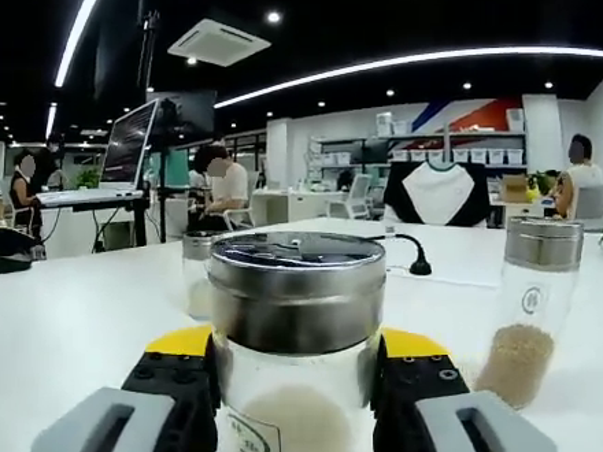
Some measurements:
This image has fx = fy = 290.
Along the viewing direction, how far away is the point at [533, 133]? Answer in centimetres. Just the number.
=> 329.3
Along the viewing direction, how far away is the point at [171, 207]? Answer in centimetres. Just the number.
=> 217.0
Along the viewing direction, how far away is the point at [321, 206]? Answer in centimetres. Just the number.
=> 363.1
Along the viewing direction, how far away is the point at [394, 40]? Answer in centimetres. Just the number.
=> 308.9
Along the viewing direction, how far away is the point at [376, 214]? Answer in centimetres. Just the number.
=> 399.9
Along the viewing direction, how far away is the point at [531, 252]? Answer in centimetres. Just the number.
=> 12.1
